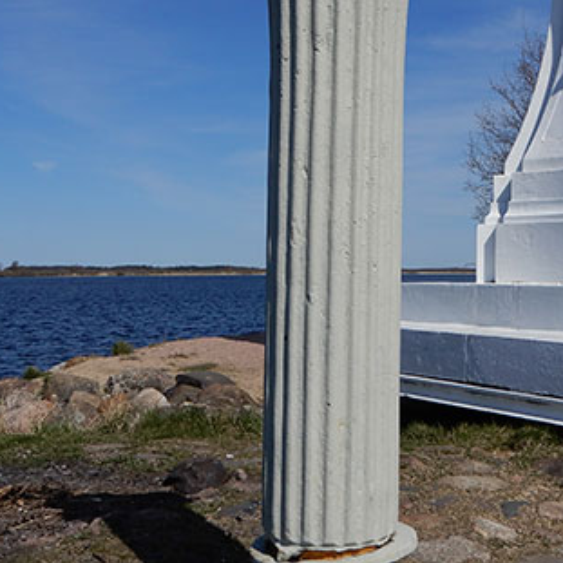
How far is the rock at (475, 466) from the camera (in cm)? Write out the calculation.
Endpoints: (452, 466), (493, 467)
Physical size ≈ 25.6 cm
Size in the image = √((493 − 452)² + (467 − 466)²) = 41 px
Focal length ≈ 960 px
Depth = focal length × physical size ÷ size in the image = 960 × 25.6 ÷ 41 = 599.4 cm
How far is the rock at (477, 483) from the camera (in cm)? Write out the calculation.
Endpoints: (442, 481), (504, 484)
Physical size ≈ 36.2 cm
Size in the image = √((504 − 442)² + (484 − 481)²) = 62 px
Depth = focal length × physical size ÷ size in the image = 960 × 36.2 ÷ 62 = 560.5 cm
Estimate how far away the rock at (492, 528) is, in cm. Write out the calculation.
Endpoints: (473, 525), (517, 537)
Physical size ≈ 22.5 cm
Size in the image = √((517 − 473)² + (537 − 525)²) = 46 px
Depth = focal length × physical size ÷ size in the image = 960 × 22.5 ÷ 46 = 469.6 cm
